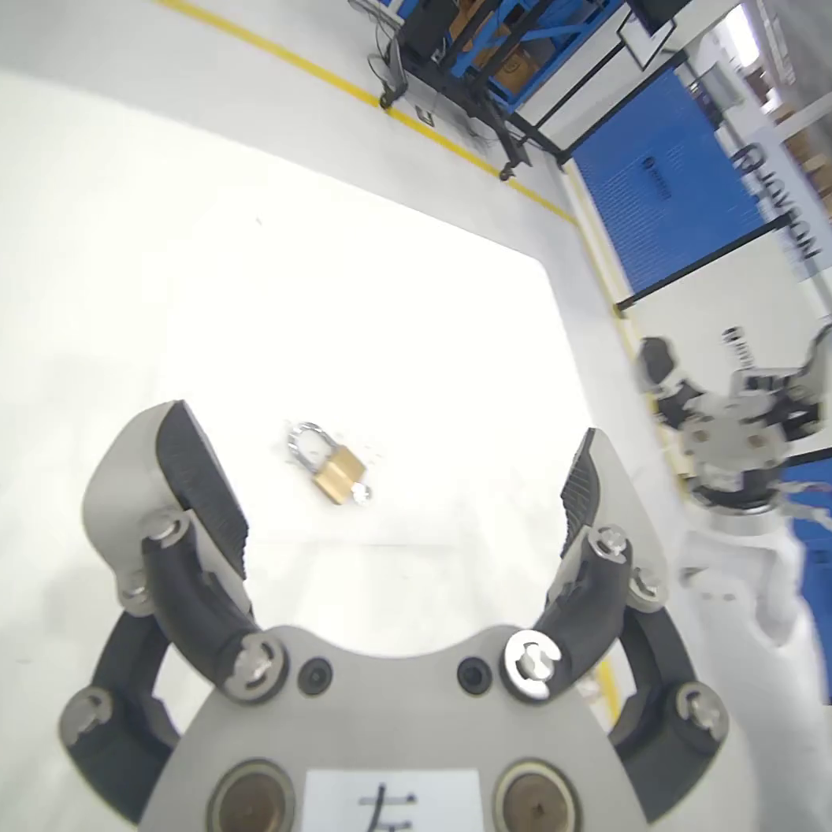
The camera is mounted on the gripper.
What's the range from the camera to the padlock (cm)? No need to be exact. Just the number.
35
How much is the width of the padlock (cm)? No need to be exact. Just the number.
4
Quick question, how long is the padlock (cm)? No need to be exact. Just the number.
10
